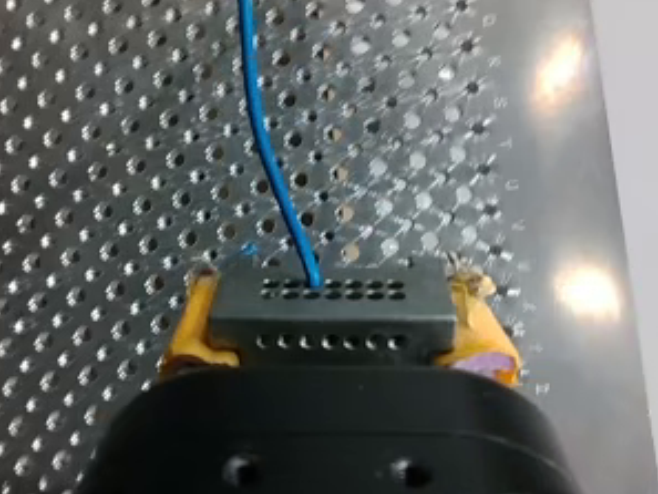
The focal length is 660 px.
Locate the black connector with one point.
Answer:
[329, 311]

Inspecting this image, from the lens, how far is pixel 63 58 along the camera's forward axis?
33.8 centimetres

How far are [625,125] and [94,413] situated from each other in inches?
11.92

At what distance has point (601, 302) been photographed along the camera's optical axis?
1.059ft

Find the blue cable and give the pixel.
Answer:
(266, 151)

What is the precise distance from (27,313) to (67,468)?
81mm

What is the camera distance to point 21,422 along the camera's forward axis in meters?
0.338

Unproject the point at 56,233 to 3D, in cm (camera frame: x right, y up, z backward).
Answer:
(-13.8, 0.7, -33.7)

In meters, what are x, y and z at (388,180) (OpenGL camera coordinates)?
(0.030, 0.033, -0.329)

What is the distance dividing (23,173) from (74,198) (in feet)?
0.094

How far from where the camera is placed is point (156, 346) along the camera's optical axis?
334 millimetres

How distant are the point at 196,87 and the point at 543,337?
0.212 metres

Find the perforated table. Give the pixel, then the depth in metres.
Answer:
(29, 151), 0.339 metres

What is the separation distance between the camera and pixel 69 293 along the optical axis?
0.337m

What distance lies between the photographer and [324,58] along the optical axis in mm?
336

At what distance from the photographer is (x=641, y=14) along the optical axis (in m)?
0.333

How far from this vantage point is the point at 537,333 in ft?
1.064
